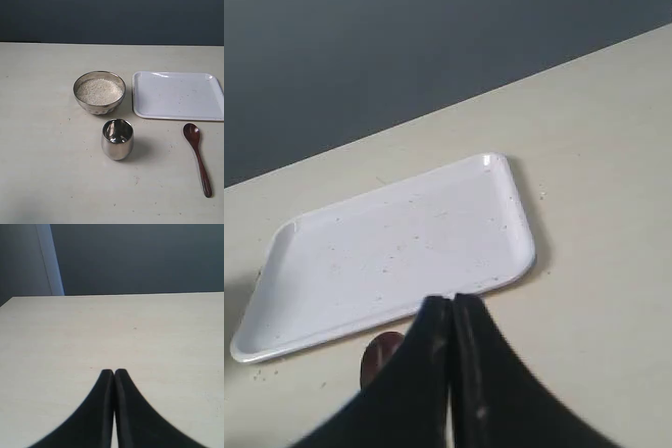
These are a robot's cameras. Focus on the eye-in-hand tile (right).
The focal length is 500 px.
The tray @ <398, 253> appears at a camera distance of 446 millimetres.
Pixel <502, 431> appears at a camera distance of 67 millimetres.
Pixel <243, 395> appears at a camera distance of 386 millimetres.
Pixel <258, 32> appears at a camera distance of 749 millimetres.
Pixel <234, 137> appears at a camera distance of 827 millimetres.
